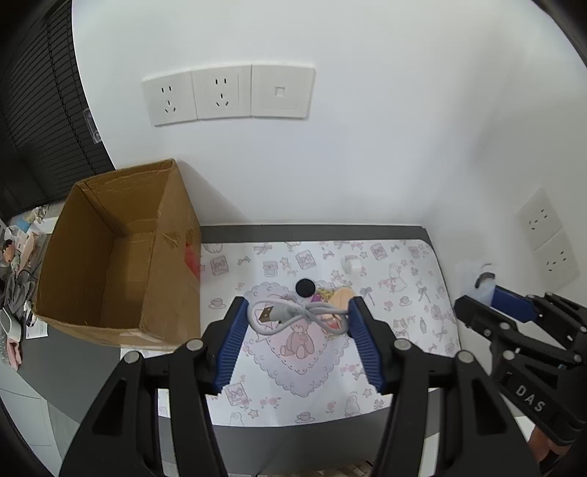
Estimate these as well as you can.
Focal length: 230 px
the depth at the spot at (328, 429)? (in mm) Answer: Approximately 308 mm
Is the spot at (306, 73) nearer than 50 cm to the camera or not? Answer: Yes
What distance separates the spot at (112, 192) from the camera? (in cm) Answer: Approximately 34.7 cm
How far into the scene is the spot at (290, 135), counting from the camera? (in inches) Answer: Approximately 13.3 in
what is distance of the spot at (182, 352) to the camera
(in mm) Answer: Approximately 67 mm
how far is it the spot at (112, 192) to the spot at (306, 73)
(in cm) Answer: Approximately 43.5 cm
